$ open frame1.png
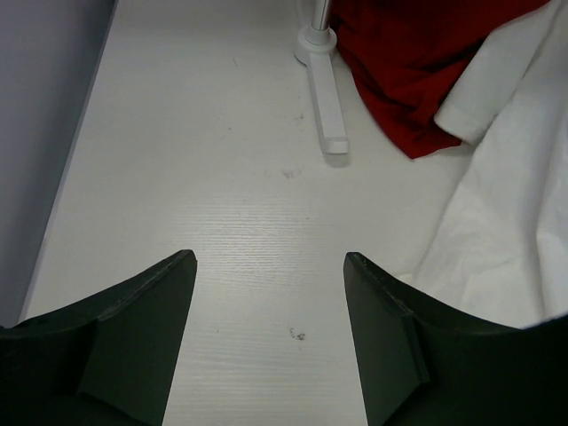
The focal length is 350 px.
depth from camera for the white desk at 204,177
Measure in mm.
about 422 millimeters
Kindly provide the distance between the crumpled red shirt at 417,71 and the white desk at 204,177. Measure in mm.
about 291 millimeters
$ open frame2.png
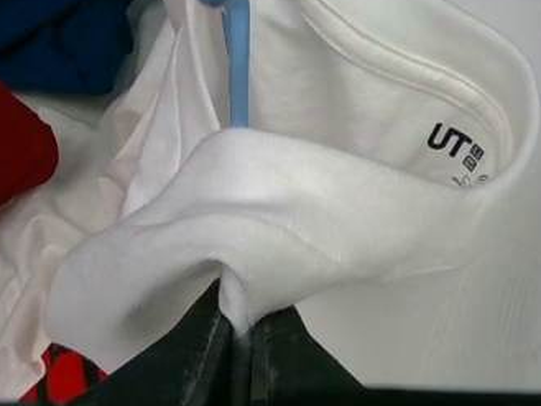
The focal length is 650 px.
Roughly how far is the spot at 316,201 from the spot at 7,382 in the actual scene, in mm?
about 285 millimeters
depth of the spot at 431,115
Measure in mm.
about 197 millimeters
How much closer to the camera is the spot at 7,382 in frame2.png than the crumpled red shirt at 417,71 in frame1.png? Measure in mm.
78 millimeters
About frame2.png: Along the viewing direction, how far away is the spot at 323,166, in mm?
about 123 millimeters
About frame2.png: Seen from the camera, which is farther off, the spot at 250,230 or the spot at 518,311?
the spot at 518,311
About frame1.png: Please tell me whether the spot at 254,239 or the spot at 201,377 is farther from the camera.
the spot at 254,239
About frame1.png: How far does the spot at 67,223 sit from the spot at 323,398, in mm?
about 339 millimeters
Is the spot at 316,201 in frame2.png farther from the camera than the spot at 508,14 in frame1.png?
no
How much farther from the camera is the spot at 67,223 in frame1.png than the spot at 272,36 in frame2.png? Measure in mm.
213 millimeters
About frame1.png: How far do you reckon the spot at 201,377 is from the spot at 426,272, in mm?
about 260 millimeters
